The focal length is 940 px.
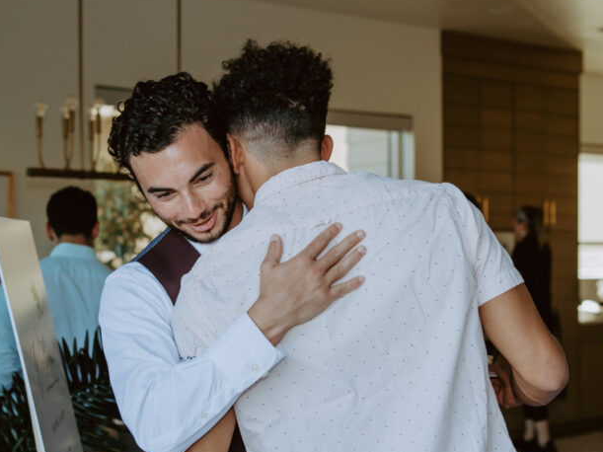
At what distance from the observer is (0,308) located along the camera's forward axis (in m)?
3.27

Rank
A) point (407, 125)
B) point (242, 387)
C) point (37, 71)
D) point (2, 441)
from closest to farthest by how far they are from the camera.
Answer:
point (242, 387), point (2, 441), point (37, 71), point (407, 125)

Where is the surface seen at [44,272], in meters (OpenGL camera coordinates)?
(-0.97, -0.18, -3.50)

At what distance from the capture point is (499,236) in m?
7.45

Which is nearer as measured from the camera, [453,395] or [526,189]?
[453,395]

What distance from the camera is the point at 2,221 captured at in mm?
2221

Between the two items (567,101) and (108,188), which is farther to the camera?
(567,101)

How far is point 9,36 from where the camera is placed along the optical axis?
503 centimetres

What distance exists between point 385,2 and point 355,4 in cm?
19

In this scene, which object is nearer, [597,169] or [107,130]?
[107,130]

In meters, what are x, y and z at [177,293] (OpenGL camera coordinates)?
(-0.21, -0.12, -1.60)

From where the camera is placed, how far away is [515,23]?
22.9 feet

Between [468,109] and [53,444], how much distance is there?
5.76 metres

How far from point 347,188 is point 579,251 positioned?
25.9 ft

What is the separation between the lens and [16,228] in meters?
2.41

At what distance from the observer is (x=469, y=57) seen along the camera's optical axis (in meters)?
7.33

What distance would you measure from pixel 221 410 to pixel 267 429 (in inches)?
3.0

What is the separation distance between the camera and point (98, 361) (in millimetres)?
2769

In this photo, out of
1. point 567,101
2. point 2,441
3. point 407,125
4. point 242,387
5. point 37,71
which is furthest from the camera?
point 567,101

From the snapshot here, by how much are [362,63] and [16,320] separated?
4913mm

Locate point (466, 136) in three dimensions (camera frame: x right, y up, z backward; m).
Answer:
(1.25, 0.68, -7.30)

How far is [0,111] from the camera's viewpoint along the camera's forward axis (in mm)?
4979

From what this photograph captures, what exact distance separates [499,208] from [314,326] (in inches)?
251
